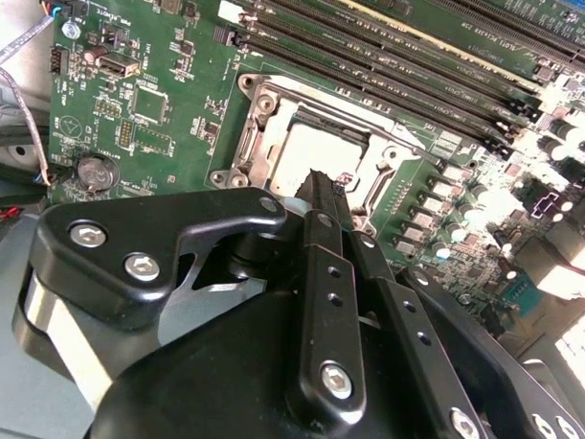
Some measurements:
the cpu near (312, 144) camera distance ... 19 centimetres.
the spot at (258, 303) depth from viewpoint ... 8 centimetres.
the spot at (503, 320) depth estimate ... 24 centimetres.
